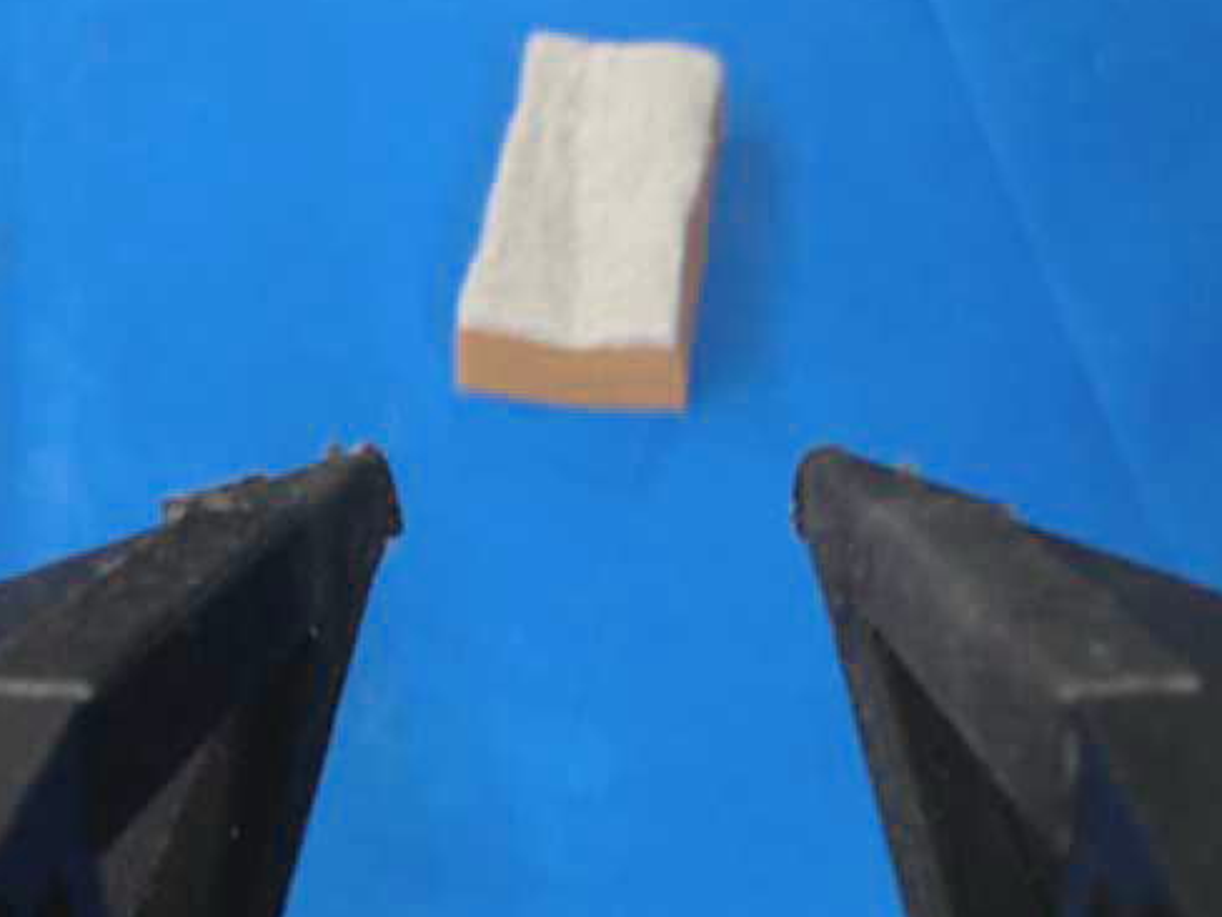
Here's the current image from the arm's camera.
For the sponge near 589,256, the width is 5.8cm.
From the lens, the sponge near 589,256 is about 41.4cm away.
